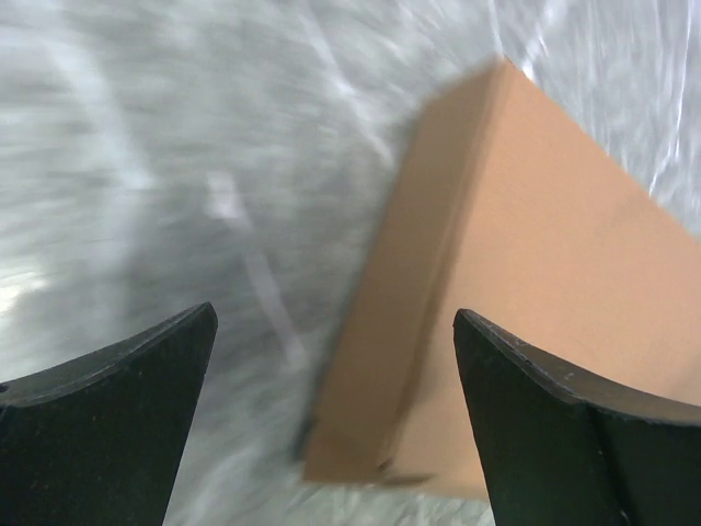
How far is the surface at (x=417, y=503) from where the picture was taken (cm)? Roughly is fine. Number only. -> 24
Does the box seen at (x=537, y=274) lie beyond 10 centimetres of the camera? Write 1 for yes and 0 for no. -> 1
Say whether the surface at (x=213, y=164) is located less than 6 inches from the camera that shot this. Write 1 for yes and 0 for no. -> 0
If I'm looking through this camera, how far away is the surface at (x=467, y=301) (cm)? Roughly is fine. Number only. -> 17
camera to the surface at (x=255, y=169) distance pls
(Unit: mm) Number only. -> 199
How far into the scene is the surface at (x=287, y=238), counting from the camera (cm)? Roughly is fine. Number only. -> 21
